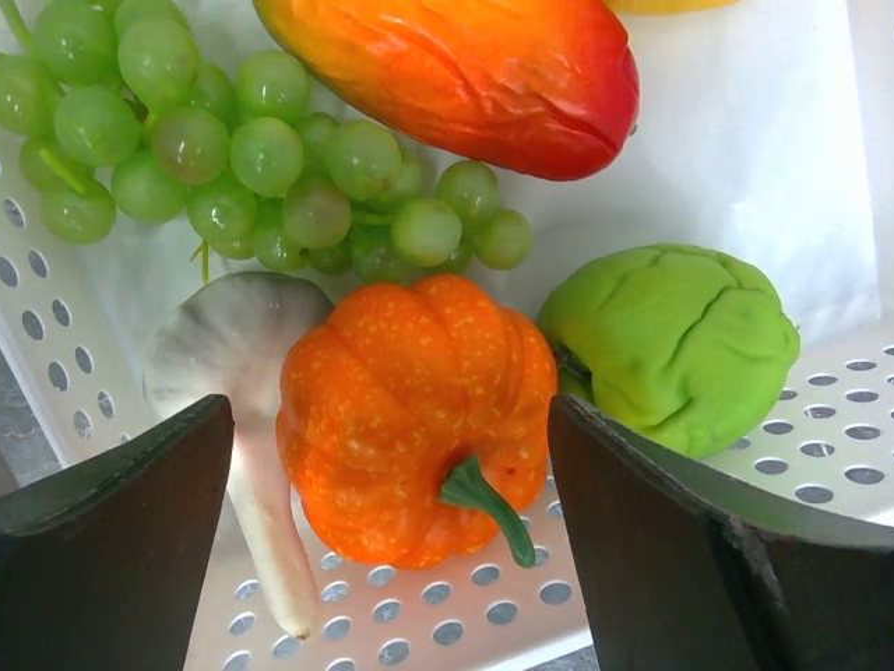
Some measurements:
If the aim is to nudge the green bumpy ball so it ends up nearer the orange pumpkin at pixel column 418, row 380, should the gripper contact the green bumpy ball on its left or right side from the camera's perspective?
right
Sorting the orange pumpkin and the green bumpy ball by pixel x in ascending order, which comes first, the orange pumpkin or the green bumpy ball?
the orange pumpkin
